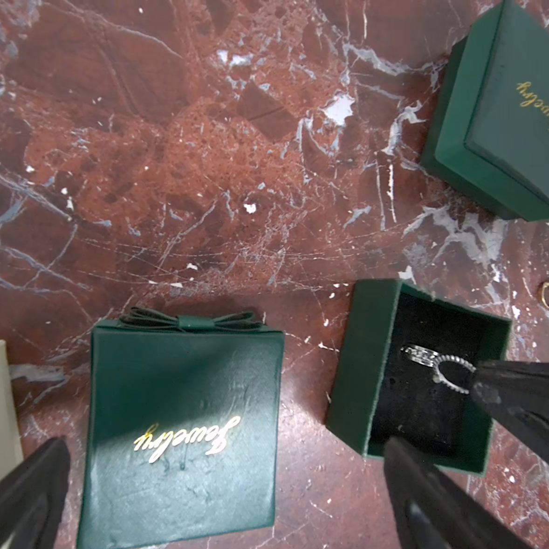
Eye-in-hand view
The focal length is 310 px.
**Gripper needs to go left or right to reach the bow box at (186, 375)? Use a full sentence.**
To center on the bow box at (186, 375), the arm must translate left.

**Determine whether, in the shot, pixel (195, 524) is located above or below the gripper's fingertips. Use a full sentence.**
In the shot, pixel (195, 524) is below the gripper's fingertips.

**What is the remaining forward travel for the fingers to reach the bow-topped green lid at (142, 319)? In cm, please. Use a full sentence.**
Counting only the direction the gripper points, the bow-topped green lid at (142, 319) is ahead of the jaw tips by 5.0 cm.

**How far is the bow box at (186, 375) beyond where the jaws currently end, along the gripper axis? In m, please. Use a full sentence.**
Only counting the approach direction, the bow box at (186, 375) is forward of the fingertip plane by 0.039 m.

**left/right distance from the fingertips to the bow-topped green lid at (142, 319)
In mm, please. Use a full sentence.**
The lateral move that lines the hand up with the bow-topped green lid at (142, 319) is 37 mm left.

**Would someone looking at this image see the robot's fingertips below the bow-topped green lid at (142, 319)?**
Yes.

